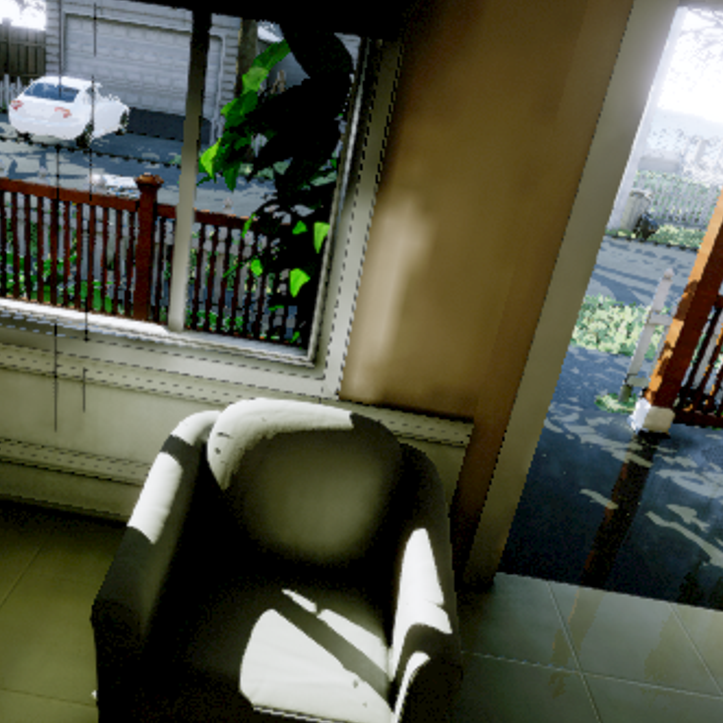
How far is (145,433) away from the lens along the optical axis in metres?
2.60

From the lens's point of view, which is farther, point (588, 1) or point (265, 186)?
point (265, 186)

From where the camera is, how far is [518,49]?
7.09 feet

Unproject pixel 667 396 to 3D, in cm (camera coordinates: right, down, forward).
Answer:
(187, 22, 457)

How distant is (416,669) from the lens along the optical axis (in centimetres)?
150

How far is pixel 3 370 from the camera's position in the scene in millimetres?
2508

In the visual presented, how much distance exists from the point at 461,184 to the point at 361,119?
383 mm

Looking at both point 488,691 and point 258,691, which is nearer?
point 258,691

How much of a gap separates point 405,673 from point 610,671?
1321 millimetres

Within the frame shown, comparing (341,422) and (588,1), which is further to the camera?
(588,1)

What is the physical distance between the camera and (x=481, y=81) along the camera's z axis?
2.19 meters

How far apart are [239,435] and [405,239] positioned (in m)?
0.89

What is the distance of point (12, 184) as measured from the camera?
408 cm

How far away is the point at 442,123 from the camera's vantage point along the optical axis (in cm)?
223

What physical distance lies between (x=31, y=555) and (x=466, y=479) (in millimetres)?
1648

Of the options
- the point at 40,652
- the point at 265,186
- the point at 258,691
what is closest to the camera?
the point at 258,691

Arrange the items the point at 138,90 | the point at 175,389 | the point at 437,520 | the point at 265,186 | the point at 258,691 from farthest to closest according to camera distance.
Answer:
the point at 138,90
the point at 265,186
the point at 175,389
the point at 437,520
the point at 258,691

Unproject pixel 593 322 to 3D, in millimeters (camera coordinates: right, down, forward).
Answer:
(2855, -487, 9189)

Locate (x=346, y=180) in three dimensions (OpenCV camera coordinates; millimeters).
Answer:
(-63, -593, 2312)

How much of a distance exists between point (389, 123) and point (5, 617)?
79.6 inches

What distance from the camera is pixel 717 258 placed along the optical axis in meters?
4.26

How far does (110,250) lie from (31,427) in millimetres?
5449

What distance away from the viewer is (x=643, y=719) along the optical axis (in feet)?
7.79
